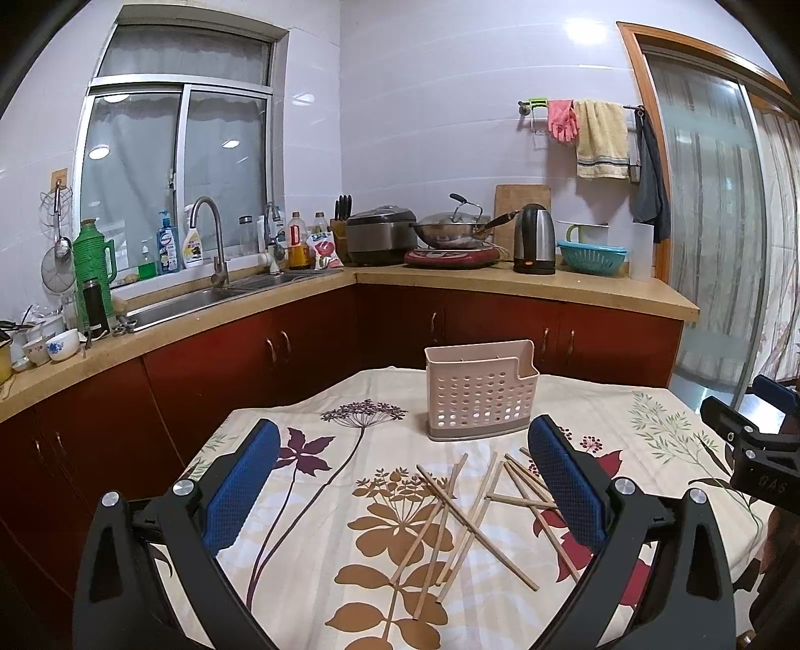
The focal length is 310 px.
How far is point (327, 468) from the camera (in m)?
0.435
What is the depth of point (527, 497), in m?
0.350
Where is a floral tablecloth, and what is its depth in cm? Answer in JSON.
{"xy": [309, 574], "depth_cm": 25.7}
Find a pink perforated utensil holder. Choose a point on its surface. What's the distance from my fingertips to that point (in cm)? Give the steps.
Where the fingertips would meet: at (401, 415), depth ≈ 13.1 cm
Pink perforated utensil holder: at (479, 392), depth ≈ 46.2 cm
Forward = object depth - fingertip depth = 46.2 - 13.1 = 33.1 cm
Right of the fingertips ≈ 12.0 cm
Down from the fingertips ≈ 5.3 cm
Straight-line distance = sqrt(forward^2 + right^2 + down^2) = sqrt(33.1^2 + 12.0^2 + 5.3^2) = 35.6 cm
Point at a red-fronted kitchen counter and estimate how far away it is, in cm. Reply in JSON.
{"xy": [525, 282], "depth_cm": 78.4}
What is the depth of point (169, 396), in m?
0.590
